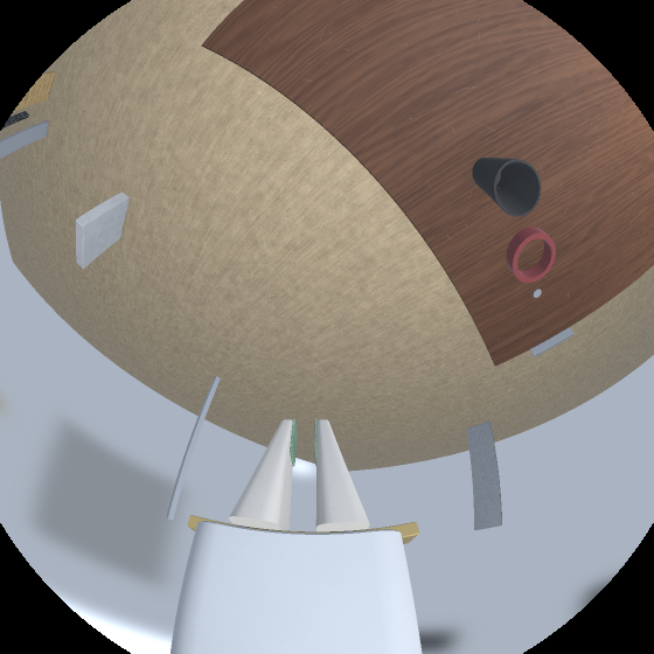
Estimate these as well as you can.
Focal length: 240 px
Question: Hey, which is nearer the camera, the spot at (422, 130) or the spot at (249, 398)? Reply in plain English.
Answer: That's the spot at (422, 130).

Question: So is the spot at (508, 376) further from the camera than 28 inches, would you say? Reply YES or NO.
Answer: YES

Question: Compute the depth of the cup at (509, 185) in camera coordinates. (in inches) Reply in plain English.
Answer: Estimated at 8.0 inches.

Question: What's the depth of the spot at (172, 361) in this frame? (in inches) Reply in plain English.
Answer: About 89.8 inches.

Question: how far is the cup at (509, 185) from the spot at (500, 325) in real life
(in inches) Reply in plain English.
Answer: About 11.8 inches apart.

